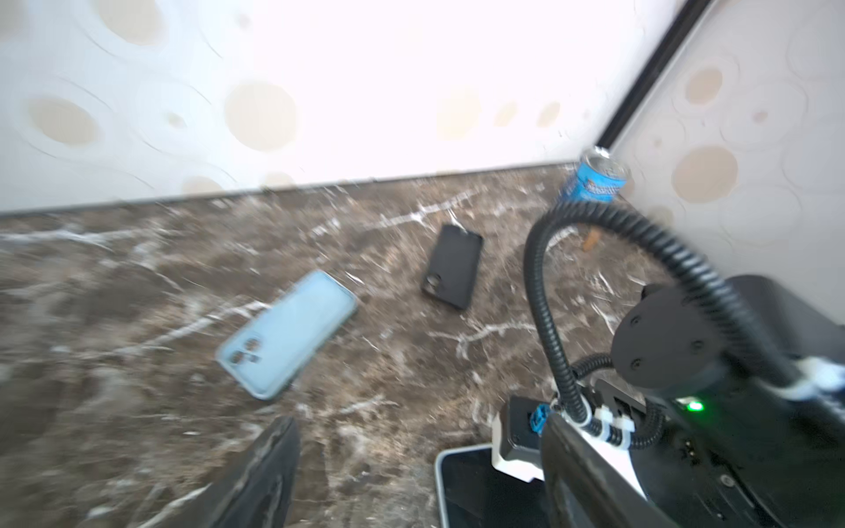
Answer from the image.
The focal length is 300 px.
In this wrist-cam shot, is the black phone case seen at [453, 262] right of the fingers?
Yep
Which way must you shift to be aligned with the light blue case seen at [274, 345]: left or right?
Left
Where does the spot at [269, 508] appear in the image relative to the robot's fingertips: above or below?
Below
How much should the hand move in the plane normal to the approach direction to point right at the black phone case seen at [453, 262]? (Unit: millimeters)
Right: 58 mm, down: 114 mm
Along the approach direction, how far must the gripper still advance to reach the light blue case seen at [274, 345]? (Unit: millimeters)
Approx. 201 mm
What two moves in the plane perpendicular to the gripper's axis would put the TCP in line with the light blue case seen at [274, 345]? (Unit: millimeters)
Left: 159 mm, down: 139 mm
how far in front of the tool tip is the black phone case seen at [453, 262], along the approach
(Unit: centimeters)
Approx. 34.3 cm
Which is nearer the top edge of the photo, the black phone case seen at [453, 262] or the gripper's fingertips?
The black phone case seen at [453, 262]
